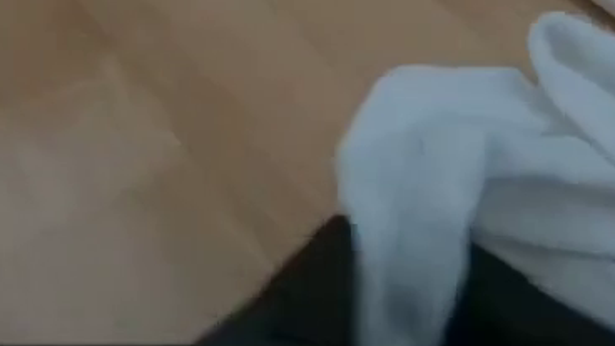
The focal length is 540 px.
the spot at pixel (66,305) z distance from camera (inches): 4.0
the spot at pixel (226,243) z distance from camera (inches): 4.3
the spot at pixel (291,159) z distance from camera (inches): 4.7
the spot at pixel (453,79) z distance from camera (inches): 4.9
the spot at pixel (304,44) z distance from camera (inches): 5.5
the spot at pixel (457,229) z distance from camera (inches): 3.7
